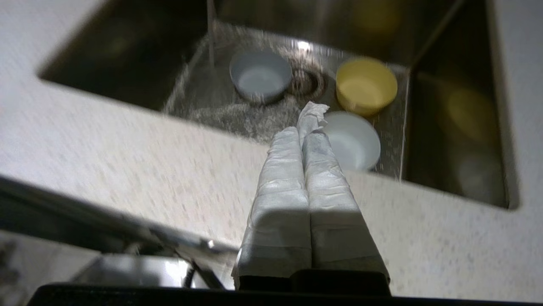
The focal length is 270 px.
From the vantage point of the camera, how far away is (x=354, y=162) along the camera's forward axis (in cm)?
47.9

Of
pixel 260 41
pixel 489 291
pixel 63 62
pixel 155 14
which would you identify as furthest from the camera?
pixel 260 41

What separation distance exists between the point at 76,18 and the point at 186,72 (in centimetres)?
24.4

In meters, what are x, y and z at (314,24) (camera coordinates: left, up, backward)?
(-0.086, 0.271, -0.569)

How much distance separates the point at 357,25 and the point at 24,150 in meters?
0.558

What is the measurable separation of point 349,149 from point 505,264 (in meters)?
0.301

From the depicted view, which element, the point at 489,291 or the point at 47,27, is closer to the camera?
the point at 489,291

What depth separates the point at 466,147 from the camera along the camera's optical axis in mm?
334

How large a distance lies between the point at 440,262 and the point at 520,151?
146 millimetres

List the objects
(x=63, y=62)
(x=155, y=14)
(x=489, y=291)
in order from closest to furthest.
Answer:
(x=489, y=291) → (x=63, y=62) → (x=155, y=14)

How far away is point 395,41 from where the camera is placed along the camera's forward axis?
0.549m

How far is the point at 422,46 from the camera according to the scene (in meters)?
0.538

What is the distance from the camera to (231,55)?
1.955ft

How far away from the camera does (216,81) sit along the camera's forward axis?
1.845ft

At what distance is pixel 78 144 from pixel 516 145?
41.5 centimetres

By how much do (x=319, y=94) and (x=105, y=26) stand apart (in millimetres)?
376

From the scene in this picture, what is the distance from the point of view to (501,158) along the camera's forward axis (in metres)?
0.271

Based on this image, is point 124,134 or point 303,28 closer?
point 124,134

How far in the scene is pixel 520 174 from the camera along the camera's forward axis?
0.813ft

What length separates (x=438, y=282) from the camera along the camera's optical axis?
0.669 feet

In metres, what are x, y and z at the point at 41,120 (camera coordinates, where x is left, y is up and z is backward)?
(0.223, 0.033, -0.260)

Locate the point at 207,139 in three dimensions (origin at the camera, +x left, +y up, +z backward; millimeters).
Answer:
(62, 14, -258)

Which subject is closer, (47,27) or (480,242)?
(480,242)
